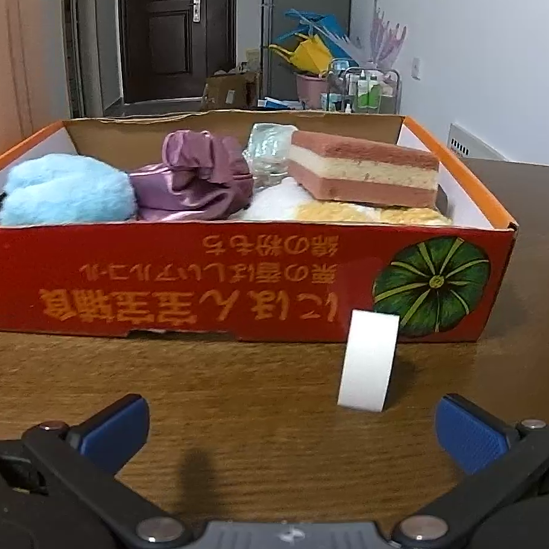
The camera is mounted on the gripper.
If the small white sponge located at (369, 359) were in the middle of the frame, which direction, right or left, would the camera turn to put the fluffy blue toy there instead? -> left
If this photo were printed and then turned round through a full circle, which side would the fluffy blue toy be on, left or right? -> left
